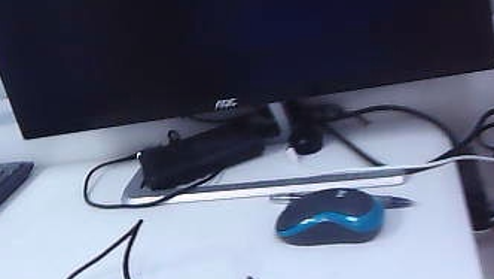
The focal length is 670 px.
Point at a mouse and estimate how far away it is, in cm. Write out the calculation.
Location: (331, 217)
Endpoints: (276, 220), (383, 213)
Span in pixels = √((383 − 276)² + (220 − 213)²) = 107 px
True span ≈ 9.4 cm
Depth = focal length × true span ÷ span in pixels = 670 × 9.4 ÷ 107 = 58.9 cm
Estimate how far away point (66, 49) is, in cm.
77.8
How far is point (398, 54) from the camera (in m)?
0.662
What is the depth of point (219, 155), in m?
0.794
